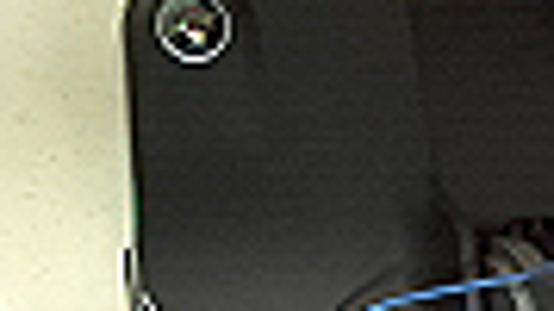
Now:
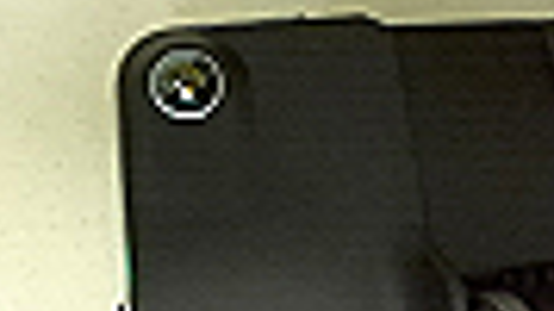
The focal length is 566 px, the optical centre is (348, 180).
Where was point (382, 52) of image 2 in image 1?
[393, 1]
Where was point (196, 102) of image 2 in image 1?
[202, 46]
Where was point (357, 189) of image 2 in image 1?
[366, 135]
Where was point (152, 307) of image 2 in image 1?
[158, 252]
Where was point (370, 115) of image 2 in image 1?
[379, 61]
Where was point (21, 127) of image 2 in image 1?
[27, 82]
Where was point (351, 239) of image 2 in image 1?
[359, 184]
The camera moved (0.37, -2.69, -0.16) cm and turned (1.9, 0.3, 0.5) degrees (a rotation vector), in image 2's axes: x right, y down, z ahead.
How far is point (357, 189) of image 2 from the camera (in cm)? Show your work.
In image 1: (366, 135)
Lens distortion: small
Without the rotation = (366, 135) rotated by (-1.9, -0.3, -0.5) degrees = (363, 154)
Shift in y = 154 - 189 = -35 px
Pixels from centre = 154 - 180 = -26 px
Depth = (focal length · move down - pixels from centre · move ahead) / shift = (566 · (-2.69) - (-26) · (-0.16)) / (-35) = (-1522.54 - 4.16) / (-35) = -1526.7 / (-35) = 43.6 cm
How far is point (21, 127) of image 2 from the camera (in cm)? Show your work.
In image 1: (27, 82)
Lens distortion: small
Without the rotation = (27, 82) rotated by (-1.9, -0.3, -0.5) degrees = (24, 104)
Shift in y = 104 - 127 = -23 px
Pixels from centre = 104 - 180 = -76 px
Depth = (focal length · move down - pixels from centre · move ahead) / shift = (566 · (-2.69) - (-76) · (-0.16)) / (-23) = (-1522.54 - 12.16) / (-23) = -1534.7 / (-23) = 66.7 cm
